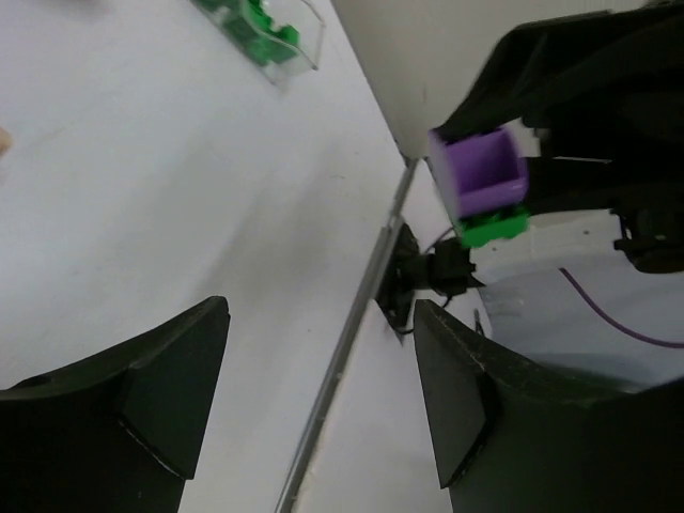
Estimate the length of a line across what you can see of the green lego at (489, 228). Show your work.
Real span ≈ 3.2 cm
Endpoints: (462, 235), (527, 220)
Span in pixels = sqrt((527 - 462)^2 + (235 - 220)^2) = 67 px
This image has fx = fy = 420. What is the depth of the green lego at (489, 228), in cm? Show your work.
Depth = focal length * real span / span in pixels = 420 * 3.2 / 67 = 20.1 cm
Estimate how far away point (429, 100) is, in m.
0.825
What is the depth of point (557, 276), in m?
1.055
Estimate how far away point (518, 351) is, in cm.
133.8
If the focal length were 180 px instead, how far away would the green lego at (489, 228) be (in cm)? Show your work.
Depth = focal length * real span / span in pixels = 180 * 3.2 / 67 = 8.6 cm
